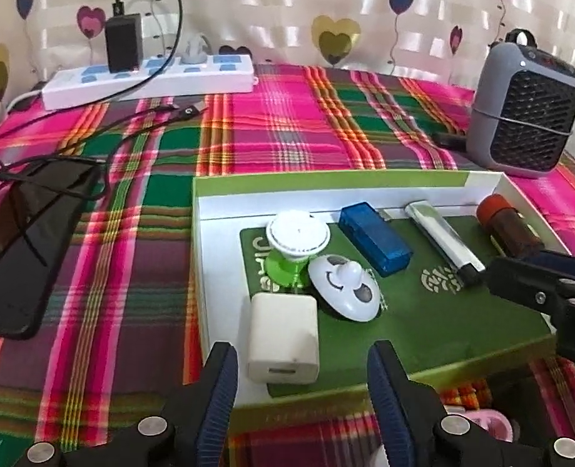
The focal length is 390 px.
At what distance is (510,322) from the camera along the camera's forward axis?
209mm

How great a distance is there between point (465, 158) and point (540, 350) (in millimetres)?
227

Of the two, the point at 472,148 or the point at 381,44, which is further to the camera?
the point at 381,44

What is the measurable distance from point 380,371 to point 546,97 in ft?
1.06

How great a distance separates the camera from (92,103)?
0.38m

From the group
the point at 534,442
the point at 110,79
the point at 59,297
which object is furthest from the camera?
the point at 110,79

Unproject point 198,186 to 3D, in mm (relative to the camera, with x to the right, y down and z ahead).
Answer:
(-55, -29, 232)

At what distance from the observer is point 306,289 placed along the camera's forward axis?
0.21 meters

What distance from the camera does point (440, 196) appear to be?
27.8 cm

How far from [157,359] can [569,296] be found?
0.18 meters

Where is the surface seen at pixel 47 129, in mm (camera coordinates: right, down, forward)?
(-253, -113, 340)

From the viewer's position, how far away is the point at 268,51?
19.38 inches

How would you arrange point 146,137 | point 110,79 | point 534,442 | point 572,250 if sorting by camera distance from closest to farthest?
point 534,442 → point 572,250 → point 146,137 → point 110,79

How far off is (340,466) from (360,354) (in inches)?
2.33

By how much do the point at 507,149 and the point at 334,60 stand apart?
29.2 cm

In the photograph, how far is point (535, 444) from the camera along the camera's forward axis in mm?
151

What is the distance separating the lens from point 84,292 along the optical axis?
201 mm

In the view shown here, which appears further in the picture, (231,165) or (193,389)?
(231,165)

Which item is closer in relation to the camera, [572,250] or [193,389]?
[193,389]

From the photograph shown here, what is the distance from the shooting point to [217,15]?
0.44 meters

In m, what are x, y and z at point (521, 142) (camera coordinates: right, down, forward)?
(0.222, -0.089, 0.312)

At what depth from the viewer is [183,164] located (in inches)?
11.56

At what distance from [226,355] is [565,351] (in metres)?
0.10
